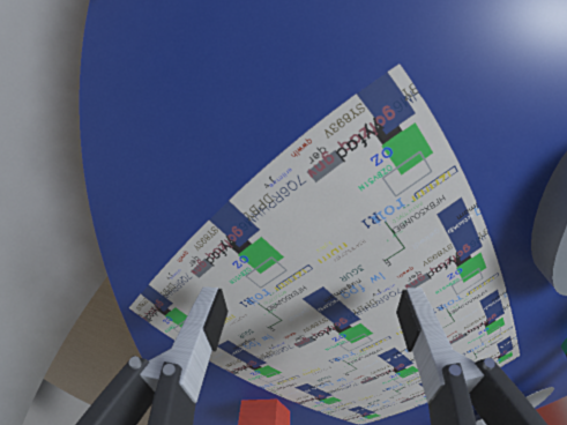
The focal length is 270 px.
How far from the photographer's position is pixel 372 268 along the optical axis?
4.94 inches

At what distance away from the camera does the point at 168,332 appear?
0.169 m

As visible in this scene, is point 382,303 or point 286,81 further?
point 382,303

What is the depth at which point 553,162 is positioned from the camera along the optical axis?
3.34 inches

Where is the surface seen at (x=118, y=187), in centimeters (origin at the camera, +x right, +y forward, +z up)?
(-8.3, 11.6, 1.4)

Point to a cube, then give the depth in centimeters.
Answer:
(263, 422), 19.1 centimeters

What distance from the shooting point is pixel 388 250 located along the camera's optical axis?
0.119 m

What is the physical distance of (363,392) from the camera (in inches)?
7.67

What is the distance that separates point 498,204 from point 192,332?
0.494 ft

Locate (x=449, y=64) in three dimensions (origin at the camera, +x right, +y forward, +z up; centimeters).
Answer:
(6.1, 7.8, 5.9)

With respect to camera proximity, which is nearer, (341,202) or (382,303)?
(341,202)

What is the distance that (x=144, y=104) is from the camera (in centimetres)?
9.7

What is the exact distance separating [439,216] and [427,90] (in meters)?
0.057

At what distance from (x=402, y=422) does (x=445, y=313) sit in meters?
0.242

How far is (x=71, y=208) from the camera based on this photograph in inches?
16.66

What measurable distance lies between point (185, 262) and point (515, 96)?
179 mm

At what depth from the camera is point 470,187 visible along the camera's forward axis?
0.327ft
